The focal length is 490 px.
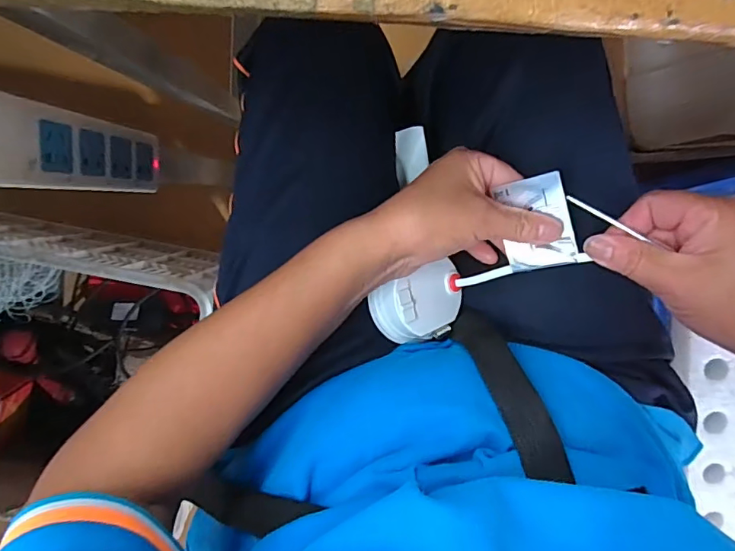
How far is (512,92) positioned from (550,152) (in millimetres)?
47

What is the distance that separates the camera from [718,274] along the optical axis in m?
0.245

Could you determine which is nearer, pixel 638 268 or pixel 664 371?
pixel 638 268

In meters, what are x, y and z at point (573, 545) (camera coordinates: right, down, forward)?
(0.079, 0.103, 0.186)

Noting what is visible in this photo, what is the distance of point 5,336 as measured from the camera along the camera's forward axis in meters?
0.774

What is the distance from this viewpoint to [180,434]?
0.820 feet

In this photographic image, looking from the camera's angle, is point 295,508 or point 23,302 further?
point 23,302

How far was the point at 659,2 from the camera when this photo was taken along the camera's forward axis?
0.177 metres

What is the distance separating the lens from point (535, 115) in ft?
1.049

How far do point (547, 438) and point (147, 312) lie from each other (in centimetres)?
69.9

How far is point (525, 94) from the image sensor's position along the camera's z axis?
0.319 metres

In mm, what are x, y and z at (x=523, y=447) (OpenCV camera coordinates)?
(81, 89, 254)

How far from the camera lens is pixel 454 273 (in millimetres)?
348

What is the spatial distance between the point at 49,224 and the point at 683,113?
1143 mm

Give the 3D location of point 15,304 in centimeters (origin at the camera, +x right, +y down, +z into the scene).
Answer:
(-54.7, 4.6, 77.1)

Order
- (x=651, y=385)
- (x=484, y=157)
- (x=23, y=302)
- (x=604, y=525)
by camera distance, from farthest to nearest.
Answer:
1. (x=23, y=302)
2. (x=651, y=385)
3. (x=484, y=157)
4. (x=604, y=525)

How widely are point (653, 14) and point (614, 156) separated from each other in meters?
0.176

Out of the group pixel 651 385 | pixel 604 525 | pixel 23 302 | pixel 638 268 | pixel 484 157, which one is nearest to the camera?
pixel 604 525

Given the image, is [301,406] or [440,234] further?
[301,406]

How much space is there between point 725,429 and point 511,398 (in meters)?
0.434

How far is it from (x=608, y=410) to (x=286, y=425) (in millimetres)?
195

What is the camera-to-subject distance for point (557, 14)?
180 mm

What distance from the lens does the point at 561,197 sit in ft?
0.944
